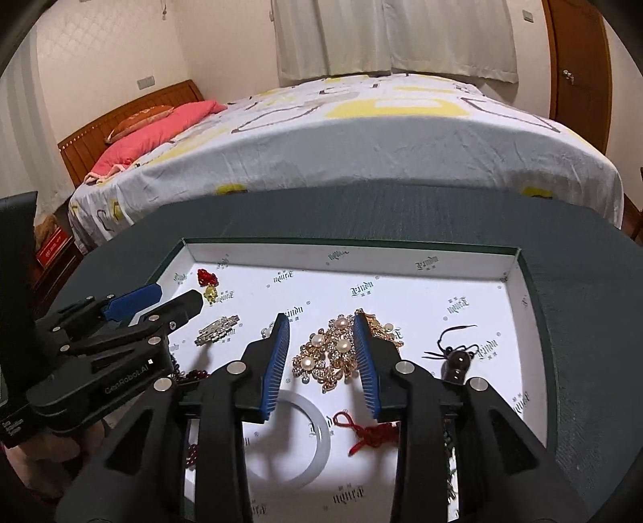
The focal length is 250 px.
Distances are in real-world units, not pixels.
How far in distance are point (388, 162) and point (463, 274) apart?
0.236 meters

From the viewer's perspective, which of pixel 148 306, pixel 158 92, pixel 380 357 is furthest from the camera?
pixel 158 92

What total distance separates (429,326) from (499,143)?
1.036 feet

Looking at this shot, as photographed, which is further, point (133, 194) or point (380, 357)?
point (133, 194)

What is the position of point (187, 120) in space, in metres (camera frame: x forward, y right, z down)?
(1.070, -0.746, -0.769)

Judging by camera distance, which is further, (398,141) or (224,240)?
(398,141)

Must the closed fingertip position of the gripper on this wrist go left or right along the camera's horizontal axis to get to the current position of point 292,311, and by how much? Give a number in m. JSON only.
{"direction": "left", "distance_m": 0.024}

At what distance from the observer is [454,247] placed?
0.166 m

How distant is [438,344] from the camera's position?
0.147m

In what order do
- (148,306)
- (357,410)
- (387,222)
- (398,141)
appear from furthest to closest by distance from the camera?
(398,141) > (387,222) > (148,306) > (357,410)

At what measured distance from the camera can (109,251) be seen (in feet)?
1.269

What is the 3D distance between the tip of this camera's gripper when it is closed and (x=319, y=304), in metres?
0.064

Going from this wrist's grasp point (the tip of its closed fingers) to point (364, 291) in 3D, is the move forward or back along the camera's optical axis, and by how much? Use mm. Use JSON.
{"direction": "forward", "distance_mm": 63}

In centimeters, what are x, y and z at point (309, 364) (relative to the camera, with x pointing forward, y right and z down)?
(15.7, -0.8, 7.1)

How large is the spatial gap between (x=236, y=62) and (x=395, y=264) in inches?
81.96

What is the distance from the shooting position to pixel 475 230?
0.239 meters

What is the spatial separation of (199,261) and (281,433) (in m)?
0.210

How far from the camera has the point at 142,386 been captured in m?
0.079

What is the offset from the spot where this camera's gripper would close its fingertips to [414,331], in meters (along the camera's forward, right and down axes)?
(0.029, 0.063, 0.014)

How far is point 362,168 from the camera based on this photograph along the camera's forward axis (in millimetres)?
367

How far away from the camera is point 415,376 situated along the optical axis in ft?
0.232

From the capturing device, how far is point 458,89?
2.263 feet

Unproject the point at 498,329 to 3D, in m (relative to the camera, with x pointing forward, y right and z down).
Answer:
(0.140, 0.128, 0.051)

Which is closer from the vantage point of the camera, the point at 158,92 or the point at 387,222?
the point at 387,222

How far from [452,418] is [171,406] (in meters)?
0.090

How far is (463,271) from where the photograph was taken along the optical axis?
17.4 centimetres

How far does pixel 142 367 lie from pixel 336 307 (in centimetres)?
14.0
